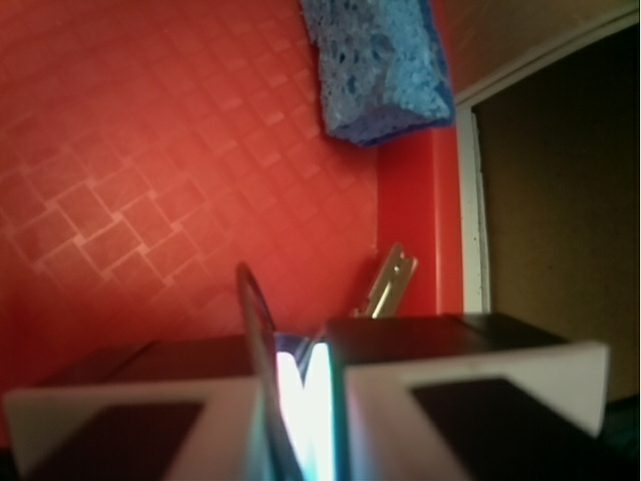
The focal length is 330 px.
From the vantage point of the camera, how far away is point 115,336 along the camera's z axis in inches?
2.62

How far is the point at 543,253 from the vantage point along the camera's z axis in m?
0.12

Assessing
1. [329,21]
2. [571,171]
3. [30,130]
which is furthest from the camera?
[571,171]

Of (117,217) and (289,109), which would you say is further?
(289,109)

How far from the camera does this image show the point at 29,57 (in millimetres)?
62

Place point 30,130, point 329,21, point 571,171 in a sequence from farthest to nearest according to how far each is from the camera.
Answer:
point 571,171 > point 329,21 > point 30,130

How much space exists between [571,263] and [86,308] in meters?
0.14

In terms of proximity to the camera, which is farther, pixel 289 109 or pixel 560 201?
pixel 560 201

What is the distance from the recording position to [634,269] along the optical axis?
9.2 centimetres

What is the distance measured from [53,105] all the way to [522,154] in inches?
5.92

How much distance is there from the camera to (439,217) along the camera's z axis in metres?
0.09

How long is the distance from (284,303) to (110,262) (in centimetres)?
4.1

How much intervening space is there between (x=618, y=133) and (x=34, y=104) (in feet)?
0.53

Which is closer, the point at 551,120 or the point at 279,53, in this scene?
the point at 279,53

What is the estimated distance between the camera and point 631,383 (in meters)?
0.09

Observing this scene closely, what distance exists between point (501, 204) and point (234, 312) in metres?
0.11

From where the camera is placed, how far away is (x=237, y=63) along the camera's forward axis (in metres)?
0.09

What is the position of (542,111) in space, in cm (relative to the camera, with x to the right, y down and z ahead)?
(9.0, -5.1, 11.8)

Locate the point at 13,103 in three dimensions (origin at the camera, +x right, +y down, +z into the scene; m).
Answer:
(-0.059, -0.029, 0.060)

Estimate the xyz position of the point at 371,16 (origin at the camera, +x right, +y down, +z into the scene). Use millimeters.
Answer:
(16, -54, 75)

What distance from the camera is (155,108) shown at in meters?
0.07

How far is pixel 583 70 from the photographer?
0.346 feet

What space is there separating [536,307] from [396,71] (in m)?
0.10
